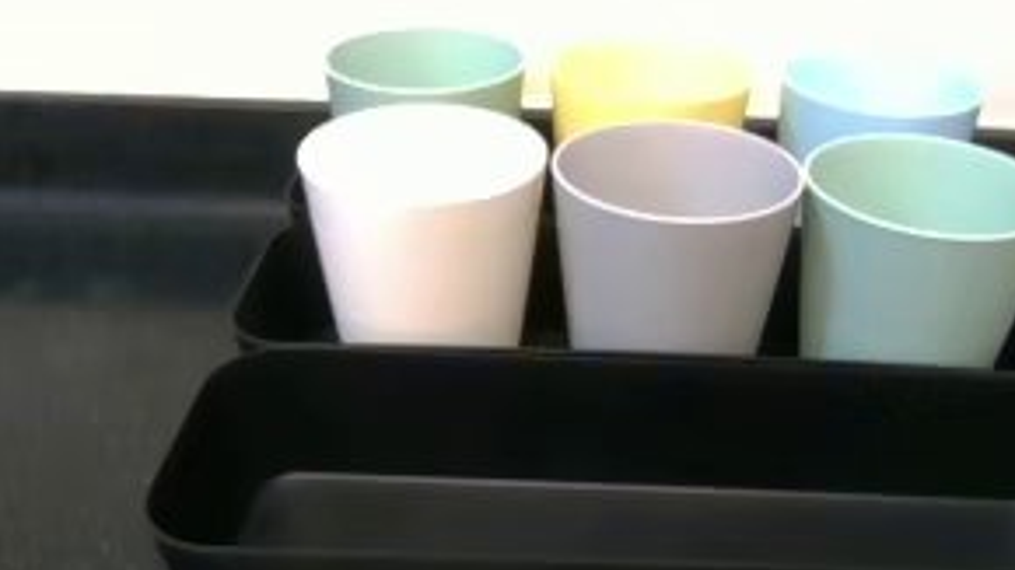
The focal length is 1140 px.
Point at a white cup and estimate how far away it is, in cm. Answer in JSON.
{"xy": [428, 173], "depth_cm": 39.0}
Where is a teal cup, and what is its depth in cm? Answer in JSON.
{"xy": [925, 243], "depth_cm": 33.0}
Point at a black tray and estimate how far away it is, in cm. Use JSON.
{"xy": [435, 505], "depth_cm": 34.6}
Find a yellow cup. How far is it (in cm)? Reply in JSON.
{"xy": [628, 82], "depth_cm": 45.4}
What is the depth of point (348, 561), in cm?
26.8
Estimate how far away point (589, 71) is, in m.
0.45
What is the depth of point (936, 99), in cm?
45.5
